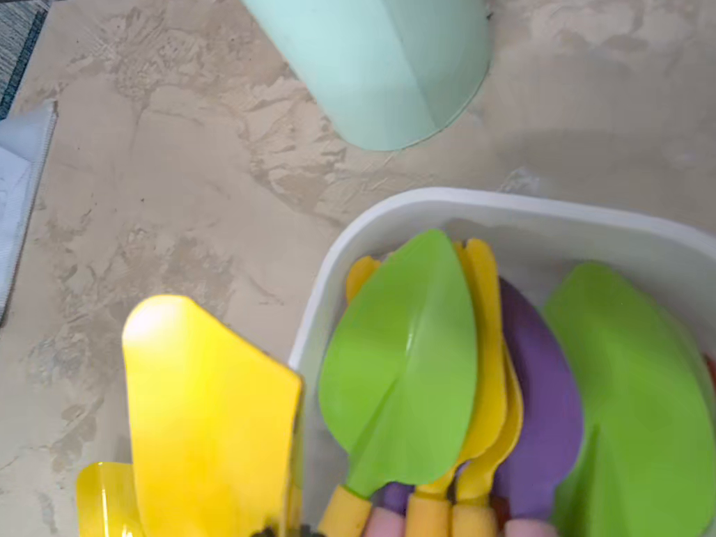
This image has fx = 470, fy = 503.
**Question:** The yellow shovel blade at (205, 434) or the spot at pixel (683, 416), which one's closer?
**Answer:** yellow shovel blade at (205, 434)

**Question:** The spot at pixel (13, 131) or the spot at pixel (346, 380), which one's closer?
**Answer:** spot at pixel (346, 380)

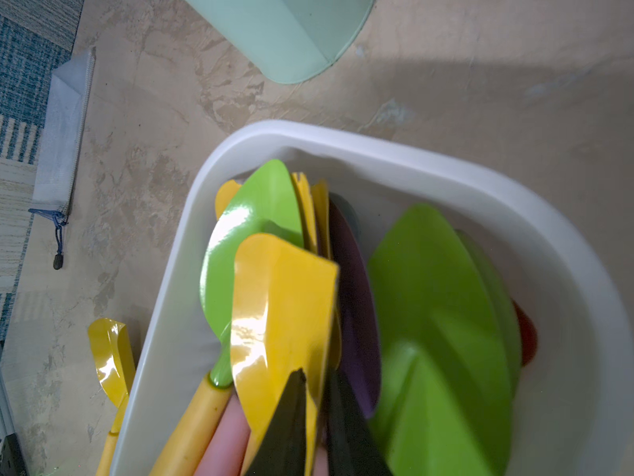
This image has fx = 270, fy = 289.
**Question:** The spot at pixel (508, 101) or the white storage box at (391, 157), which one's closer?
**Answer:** white storage box at (391, 157)

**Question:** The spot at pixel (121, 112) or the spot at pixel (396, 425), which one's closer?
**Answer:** spot at pixel (396, 425)

